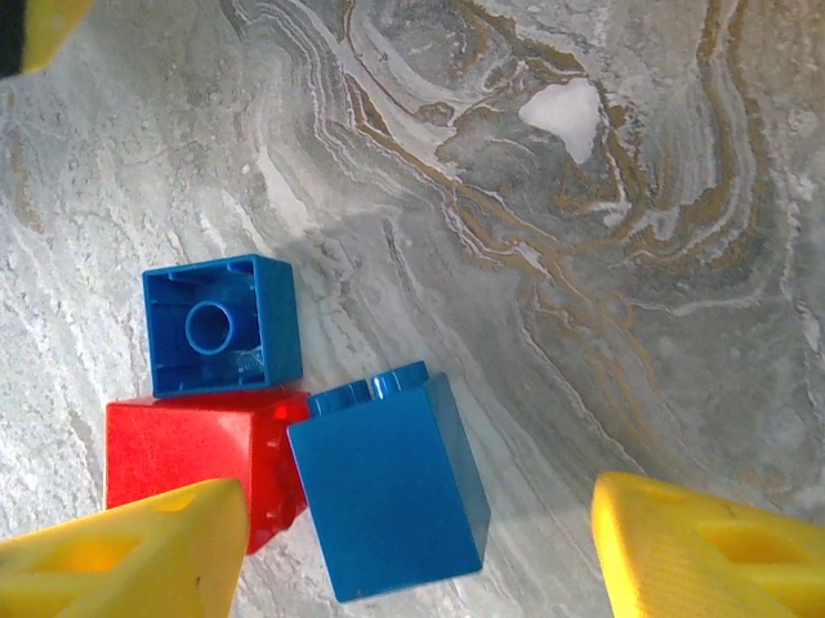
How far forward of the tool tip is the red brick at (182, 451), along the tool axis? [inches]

0.7 inches

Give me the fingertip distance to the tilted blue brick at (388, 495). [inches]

0.4 inches

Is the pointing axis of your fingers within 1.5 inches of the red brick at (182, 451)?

No

